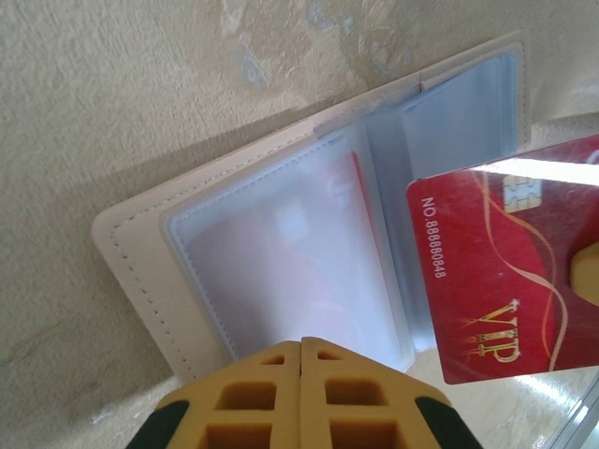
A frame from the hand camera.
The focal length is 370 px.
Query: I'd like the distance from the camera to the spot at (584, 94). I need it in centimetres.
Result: 18.8
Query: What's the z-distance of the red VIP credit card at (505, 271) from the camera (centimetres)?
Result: 10.3
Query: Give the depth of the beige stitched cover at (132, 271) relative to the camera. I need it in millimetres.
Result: 83
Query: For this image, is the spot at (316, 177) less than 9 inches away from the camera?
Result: yes
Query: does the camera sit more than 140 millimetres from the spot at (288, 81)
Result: no
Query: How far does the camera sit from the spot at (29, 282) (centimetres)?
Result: 7.2
